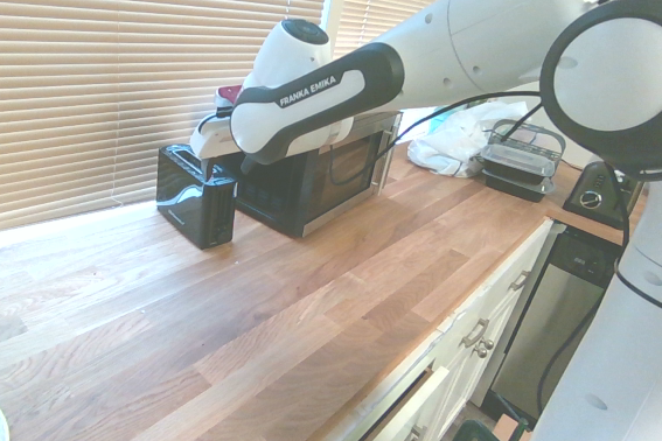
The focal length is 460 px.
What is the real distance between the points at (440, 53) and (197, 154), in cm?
42.4
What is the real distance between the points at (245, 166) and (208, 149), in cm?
16.5
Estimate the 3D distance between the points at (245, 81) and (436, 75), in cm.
33.6
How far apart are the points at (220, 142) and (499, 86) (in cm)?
43.2
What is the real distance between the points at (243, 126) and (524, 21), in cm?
32.2
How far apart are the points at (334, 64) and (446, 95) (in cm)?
11.7
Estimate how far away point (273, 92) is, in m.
0.545
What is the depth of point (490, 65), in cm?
41.2
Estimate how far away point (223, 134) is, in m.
0.722
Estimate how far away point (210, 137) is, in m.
0.710
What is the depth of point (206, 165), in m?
0.818
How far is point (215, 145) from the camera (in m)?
0.737
